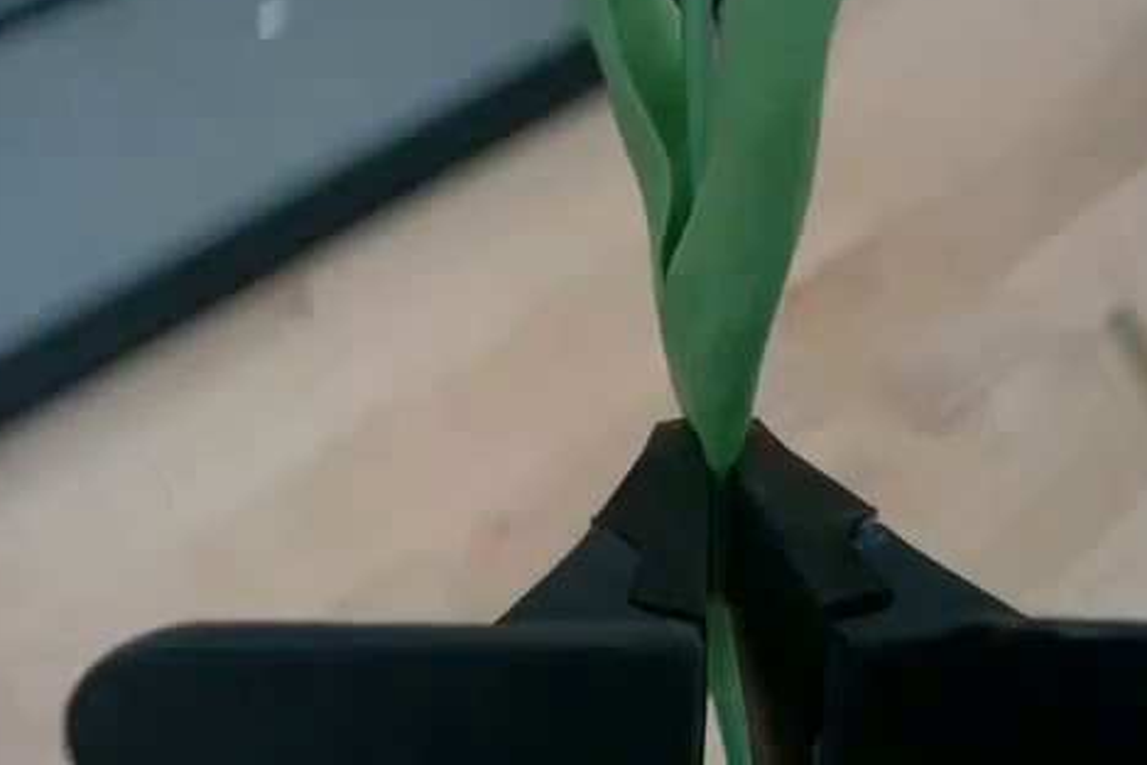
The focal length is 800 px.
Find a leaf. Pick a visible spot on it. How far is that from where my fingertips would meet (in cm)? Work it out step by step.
Where the fingertips would meet: at (707, 470), depth ≈ 11.0 cm
Leaf: at (734, 253), depth ≈ 9.7 cm
Forward = object depth - fingertip depth = 9.7 - 11.0 = -1.3 cm
Right of the fingertips ≈ 0.2 cm
Down from the fingertips ≈ -2.9 cm
Distance = √(forward² + right² + down²) = √((-1.3)² + 0.2² + (-2.9)²) = 3.2 cm
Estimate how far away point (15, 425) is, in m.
0.271
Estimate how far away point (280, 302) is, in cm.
29.5
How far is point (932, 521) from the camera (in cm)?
28.5
